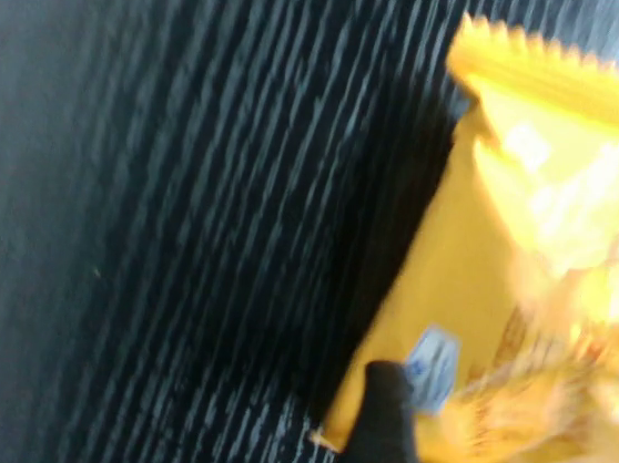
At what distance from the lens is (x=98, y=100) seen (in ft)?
0.44

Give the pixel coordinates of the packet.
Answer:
(520, 296)

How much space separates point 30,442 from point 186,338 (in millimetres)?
37

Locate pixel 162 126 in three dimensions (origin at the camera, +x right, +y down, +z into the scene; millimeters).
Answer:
(-29, -21, 135)

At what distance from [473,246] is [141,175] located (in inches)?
2.62

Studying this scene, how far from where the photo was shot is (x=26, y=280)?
0.440 feet

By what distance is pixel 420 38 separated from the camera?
13.9 cm

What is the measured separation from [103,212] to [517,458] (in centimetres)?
9.2

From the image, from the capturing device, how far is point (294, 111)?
0.452 feet

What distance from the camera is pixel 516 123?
0.402 feet

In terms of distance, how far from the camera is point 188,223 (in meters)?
0.14

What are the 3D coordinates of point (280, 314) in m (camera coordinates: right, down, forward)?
(-0.006, 0.017, 0.140)

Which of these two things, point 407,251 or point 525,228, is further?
point 407,251

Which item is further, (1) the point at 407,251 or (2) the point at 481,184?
(1) the point at 407,251

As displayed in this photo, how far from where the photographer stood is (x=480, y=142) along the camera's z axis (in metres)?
0.12

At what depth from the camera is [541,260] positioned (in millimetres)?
122

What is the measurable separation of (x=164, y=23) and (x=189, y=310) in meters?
0.06
